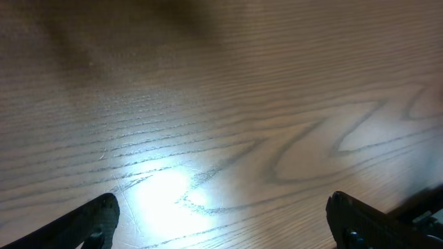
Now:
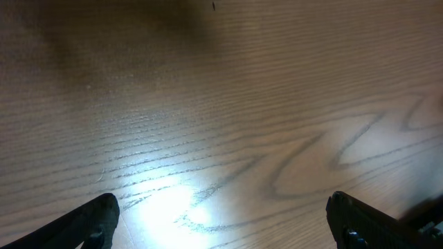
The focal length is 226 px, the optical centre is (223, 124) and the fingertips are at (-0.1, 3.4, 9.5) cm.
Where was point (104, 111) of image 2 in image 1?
[107, 88]
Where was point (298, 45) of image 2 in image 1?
[301, 29]
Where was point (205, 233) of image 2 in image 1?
[206, 215]
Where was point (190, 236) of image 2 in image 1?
[190, 218]
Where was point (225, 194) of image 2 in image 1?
[226, 177]
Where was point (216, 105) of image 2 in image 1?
[218, 87]
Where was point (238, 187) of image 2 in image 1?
[239, 170]
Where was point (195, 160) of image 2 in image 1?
[196, 141]
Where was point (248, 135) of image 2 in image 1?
[250, 119]
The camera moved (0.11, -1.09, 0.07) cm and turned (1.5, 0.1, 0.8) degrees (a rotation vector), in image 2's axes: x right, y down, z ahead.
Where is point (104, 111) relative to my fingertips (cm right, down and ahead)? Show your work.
Match in image 1: (107, 88)
Lens distortion: small
With the camera's turn undone = (107, 88) rotated by (-1.5, -0.1, -0.8) degrees = (106, 96)
Shift in y = 96 - 111 = -15 px
Pixels from centre = 96 - 124 = -28 px
Depth = (focal length * move down - pixels from centre * move ahead) / shift = (226 * (-1.09) - (-28) * 0.07) / (-15) = (-246.34 - (-1.96)) / (-15) = -244.38 / (-15) = 16.3 cm
Right of the camera = (x - centre x) * depth / focal length = (104 - 223) * 16.3 / 226 = -8.6 cm
Down from the camera = (y - centre y) * depth / focal length = (111 - 124) * 16.3 / 226 = -0.9 cm
From the fingertips = (right, down, depth) - fingertips = (-8.6, -0.9, 16.3) - (-0.1, 3.4, 9.5) = (-8.5, -4.3, 6.8) cm
If I closed now, would that point be between the fingertips? no
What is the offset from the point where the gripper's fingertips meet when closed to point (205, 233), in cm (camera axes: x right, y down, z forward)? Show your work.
Match in image 1: (206, 215)
Lens distortion: small
With the camera's turn undone = (206, 215) rotated by (-1.5, -0.1, -0.8) degrees = (207, 222)
Shift in y = 222 - 233 = -11 px
Pixels from centre = 222 - 124 = 98 px
Depth = (focal length * move down - pixels from centre * move ahead) / shift = (226 * (-1.09) - 98 * 0.07) / (-11) = (-246.34 - 6.86) / (-11) = -253.2 / (-11) = 23.0 cm
Right of the camera = (x - centre x) * depth / focal length = (205 - 223) * 23.0 / 226 = -1.8 cm
Down from the camera = (y - centre y) * depth / focal length = (233 - 124) * 23.0 / 226 = 11.1 cm
From the fingertips = (right, down, depth) - fingertips = (-1.8, 11.1, 23.0) - (-0.1, 3.4, 9.5) = (-1.7, 7.7, 13.5) cm
If I closed now, would that point be between the fingertips? no
